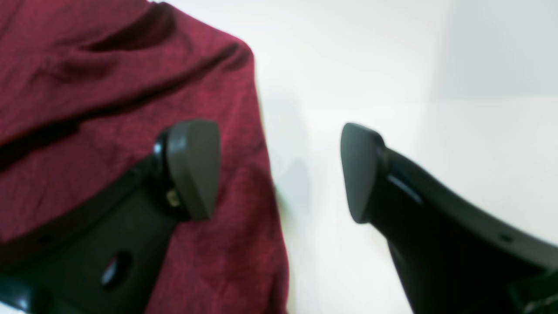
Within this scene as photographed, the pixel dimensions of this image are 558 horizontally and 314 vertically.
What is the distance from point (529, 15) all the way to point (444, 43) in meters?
0.069

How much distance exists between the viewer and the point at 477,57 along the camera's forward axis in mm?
160

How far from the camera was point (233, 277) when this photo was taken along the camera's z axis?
0.458ft

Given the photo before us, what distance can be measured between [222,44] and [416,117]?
0.135 metres

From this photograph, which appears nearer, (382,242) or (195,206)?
(195,206)

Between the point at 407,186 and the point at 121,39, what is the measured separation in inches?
7.34

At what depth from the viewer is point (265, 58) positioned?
15.6 cm

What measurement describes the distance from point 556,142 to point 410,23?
0.125 m

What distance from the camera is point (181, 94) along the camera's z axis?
153mm

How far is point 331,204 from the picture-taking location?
5.75 inches

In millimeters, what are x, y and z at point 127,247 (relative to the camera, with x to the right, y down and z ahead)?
(-41, 24, 64)

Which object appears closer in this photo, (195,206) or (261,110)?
(195,206)

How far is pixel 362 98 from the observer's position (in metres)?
0.155

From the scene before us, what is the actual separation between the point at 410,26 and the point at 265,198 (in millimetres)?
152

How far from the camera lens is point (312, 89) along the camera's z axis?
6.08 inches

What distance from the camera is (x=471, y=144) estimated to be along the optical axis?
15.3 cm

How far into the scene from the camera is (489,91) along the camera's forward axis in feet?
0.517

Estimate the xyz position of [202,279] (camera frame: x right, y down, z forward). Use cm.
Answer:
(-4.5, 7.1, 13.9)

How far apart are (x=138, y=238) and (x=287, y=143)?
0.099 metres

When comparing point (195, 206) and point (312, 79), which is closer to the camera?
point (195, 206)

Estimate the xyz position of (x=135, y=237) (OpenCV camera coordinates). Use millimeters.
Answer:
(-41, 22, 67)
